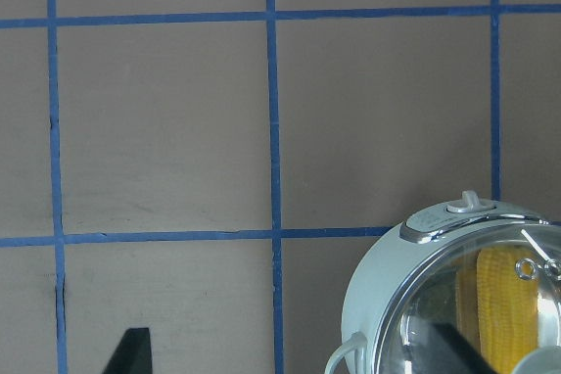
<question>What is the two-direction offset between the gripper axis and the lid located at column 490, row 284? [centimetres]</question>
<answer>20.6 centimetres right, then 7.0 centimetres down.</answer>
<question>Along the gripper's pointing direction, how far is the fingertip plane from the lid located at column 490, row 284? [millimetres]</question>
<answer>246 millimetres.</answer>
